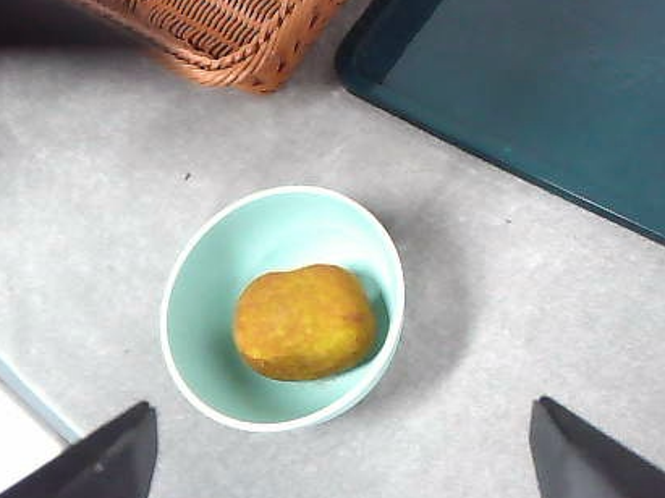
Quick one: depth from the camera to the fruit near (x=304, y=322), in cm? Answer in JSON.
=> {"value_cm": 34.5}
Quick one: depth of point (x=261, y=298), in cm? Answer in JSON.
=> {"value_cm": 35.6}
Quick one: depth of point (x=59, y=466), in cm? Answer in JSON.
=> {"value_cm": 9.8}
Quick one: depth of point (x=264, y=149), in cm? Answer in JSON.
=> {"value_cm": 44.6}
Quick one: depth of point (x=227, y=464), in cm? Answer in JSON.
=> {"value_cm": 37.5}
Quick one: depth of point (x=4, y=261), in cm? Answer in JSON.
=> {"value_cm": 46.8}
